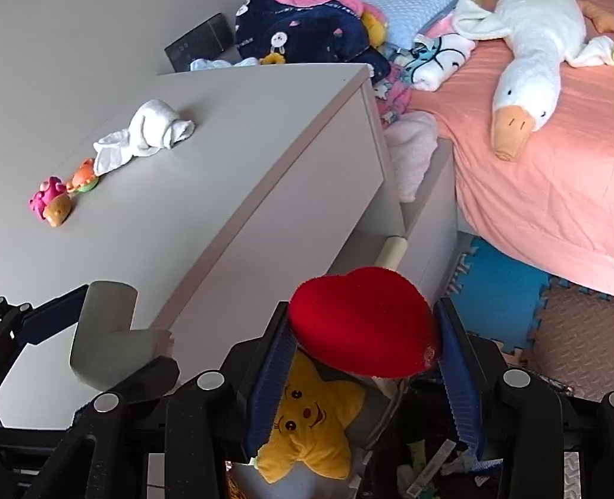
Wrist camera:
- Order the surface at (320, 273) and the yellow star plush located at (311, 420) by distance to the camera: which is closest?
- The surface at (320, 273).
- How much distance lies between the yellow star plush located at (311, 420) and the surface at (410, 121), point to point?
- Approx. 710 millimetres.
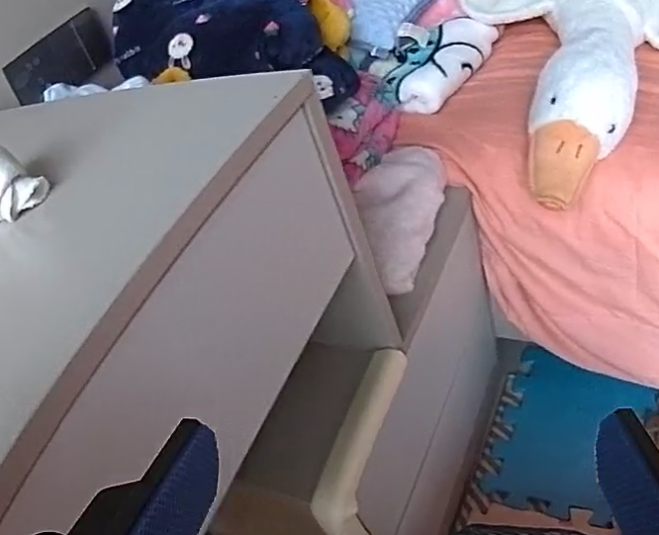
- Order the surface at (213, 112) and the surface at (48, 77) by distance to the camera: which is closest?
- The surface at (213, 112).
- How much distance lies between the surface at (261, 25) and the surface at (48, 77), point to point?
- Approx. 321 millimetres.
